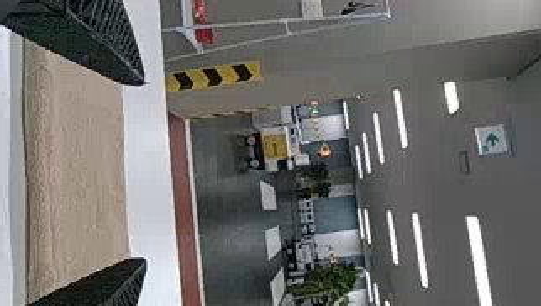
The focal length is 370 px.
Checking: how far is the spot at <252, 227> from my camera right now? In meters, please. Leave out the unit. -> 5.68
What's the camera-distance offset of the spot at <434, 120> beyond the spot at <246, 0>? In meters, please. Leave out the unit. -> 2.37
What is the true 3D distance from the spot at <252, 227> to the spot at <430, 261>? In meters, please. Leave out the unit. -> 2.88
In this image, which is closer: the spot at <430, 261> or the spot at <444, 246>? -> spot at <444, 246>
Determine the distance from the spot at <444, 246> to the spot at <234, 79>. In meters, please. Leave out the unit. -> 4.04
